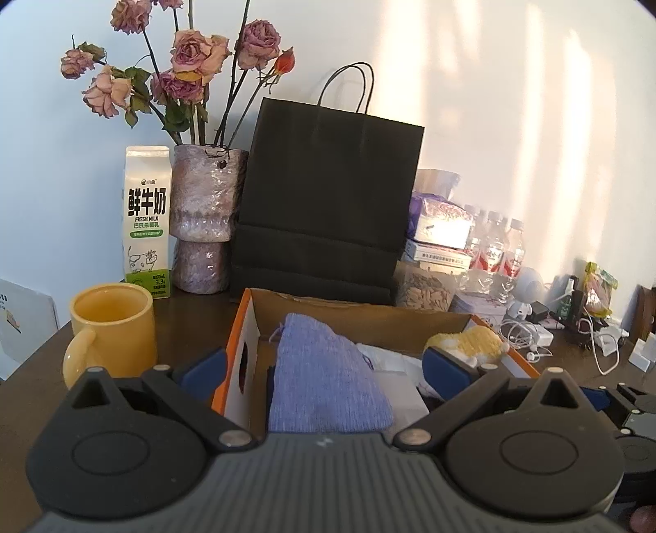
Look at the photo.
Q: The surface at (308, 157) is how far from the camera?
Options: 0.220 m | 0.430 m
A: 0.430 m
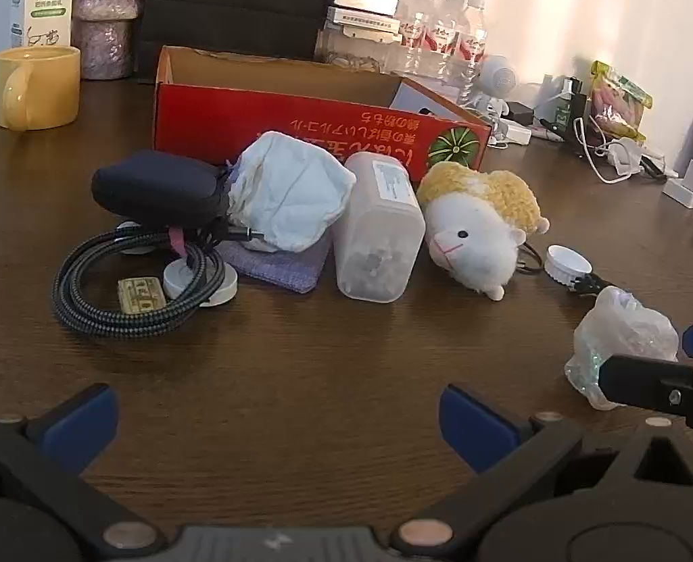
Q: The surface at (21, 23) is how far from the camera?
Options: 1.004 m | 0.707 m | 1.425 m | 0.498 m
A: 0.498 m
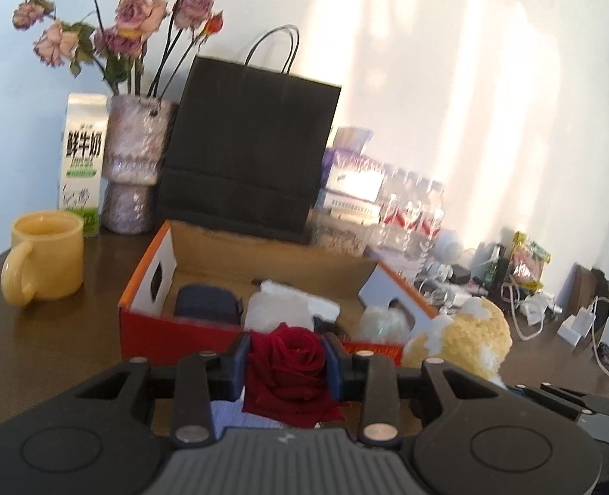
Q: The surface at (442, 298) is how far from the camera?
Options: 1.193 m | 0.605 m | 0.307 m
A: 0.605 m
